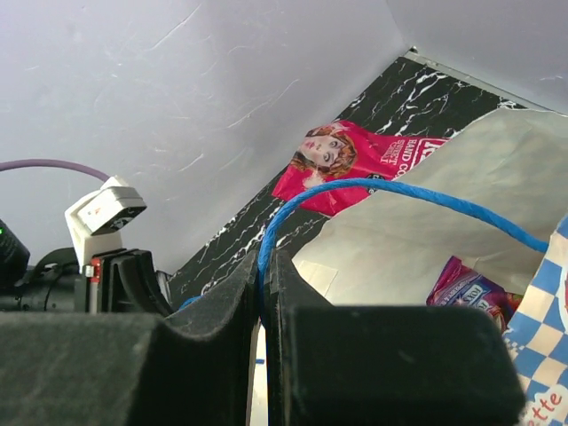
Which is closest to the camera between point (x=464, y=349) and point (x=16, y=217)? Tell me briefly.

Closer: point (x=464, y=349)

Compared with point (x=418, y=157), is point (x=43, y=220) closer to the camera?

no

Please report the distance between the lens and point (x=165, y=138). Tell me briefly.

It's 63.7 centimeters away.

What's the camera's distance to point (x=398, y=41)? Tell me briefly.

Its depth is about 69.8 centimeters.

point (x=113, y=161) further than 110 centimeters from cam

no

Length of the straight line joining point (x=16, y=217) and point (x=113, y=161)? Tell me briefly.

Around 20.0 centimeters.

